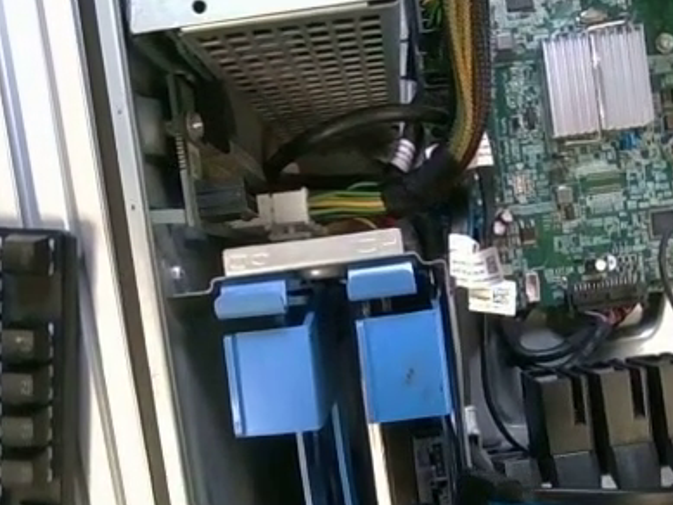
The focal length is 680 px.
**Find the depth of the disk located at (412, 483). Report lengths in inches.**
6.9 in

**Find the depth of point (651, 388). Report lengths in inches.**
8.8 in

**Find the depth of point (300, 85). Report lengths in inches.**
8.6 in

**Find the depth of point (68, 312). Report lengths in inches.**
12.8 in

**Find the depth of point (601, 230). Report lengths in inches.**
11.7 in

